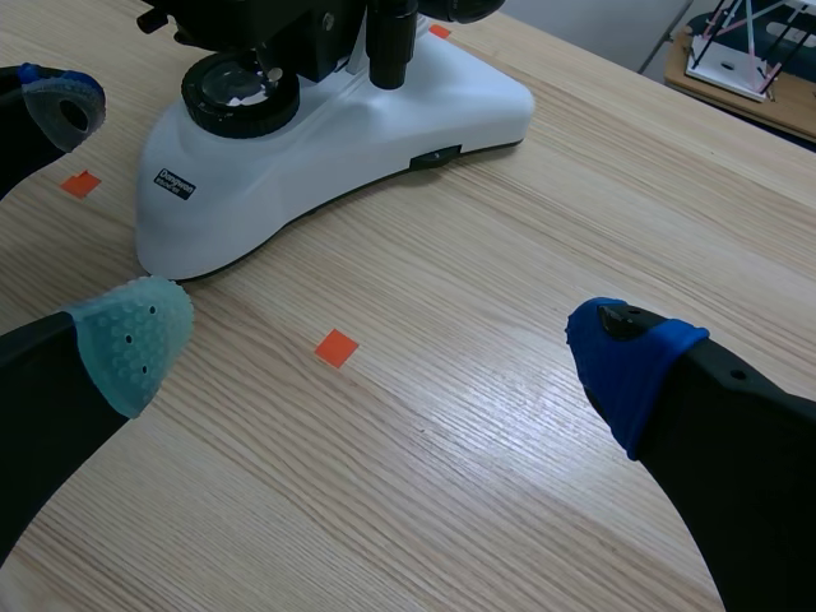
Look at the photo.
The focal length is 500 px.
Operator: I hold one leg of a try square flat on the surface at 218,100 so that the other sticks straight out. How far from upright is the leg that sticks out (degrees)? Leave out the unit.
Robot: 3
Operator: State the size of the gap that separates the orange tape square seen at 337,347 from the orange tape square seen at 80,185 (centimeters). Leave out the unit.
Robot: 20
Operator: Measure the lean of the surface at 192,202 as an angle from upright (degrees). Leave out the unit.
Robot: 69
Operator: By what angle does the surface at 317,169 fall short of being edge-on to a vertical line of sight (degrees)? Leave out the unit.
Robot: 2
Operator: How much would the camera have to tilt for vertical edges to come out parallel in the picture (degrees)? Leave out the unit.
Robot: 62
